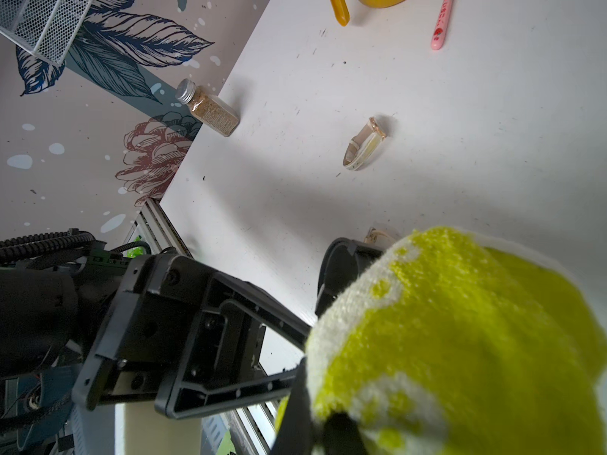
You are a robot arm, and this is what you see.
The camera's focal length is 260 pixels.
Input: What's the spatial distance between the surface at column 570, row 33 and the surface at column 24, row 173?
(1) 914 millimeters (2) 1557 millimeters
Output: (1)
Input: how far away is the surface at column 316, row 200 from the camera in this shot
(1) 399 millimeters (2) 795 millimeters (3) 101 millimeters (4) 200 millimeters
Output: (1)
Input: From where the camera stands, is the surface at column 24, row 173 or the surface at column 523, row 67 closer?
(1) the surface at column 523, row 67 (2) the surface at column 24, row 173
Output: (1)
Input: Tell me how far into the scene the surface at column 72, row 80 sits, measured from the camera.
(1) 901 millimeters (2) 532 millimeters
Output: (2)
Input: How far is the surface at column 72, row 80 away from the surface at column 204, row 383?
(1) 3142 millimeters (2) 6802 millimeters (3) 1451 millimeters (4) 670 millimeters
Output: (4)
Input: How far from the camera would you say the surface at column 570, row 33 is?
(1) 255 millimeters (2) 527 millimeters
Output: (1)
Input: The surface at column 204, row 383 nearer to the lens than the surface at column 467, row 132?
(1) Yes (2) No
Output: (1)
